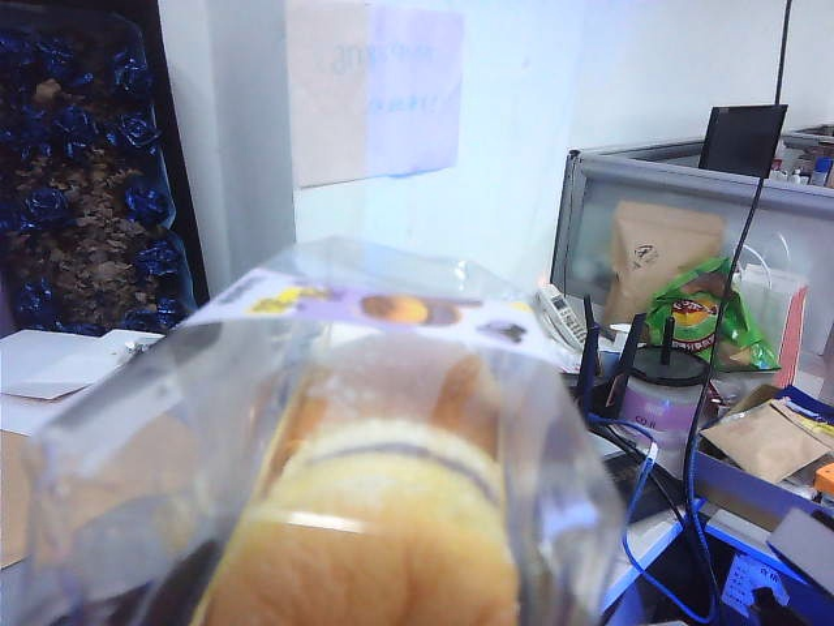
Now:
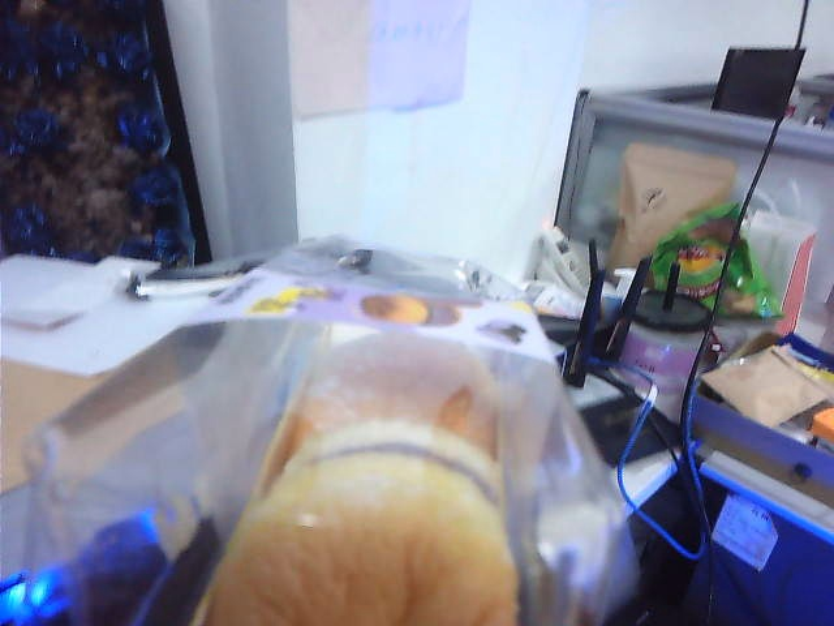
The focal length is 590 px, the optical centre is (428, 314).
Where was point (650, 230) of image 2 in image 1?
[644, 285]
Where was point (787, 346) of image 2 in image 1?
[786, 399]
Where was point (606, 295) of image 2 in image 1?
[603, 349]
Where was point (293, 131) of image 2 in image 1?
[294, 201]
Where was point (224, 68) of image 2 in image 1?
[228, 142]
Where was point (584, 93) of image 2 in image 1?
[574, 153]
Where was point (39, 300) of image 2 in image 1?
[45, 374]
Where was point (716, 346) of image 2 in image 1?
[715, 400]
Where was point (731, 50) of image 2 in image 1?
[716, 108]
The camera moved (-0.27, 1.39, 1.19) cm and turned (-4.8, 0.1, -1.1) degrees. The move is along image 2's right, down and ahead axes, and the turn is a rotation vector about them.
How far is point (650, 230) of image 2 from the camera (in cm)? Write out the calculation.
In image 1: (644, 285)
Lens distortion: small
Without the rotation = (644, 285) rotated by (4.8, -0.1, 1.1) degrees = (645, 239)
Shift in y = 239 - 230 = 9 px, too small to triangulate
Estimated depth ≈ 113.5 cm
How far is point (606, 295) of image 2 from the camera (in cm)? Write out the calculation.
In image 1: (603, 349)
Lens distortion: small
Without the rotation = (603, 349) rotated by (4.8, -0.1, 1.1) degrees = (601, 303)
Shift in y = 303 - 295 = 8 px, too small to triangulate
Estimated depth ≈ 103.1 cm
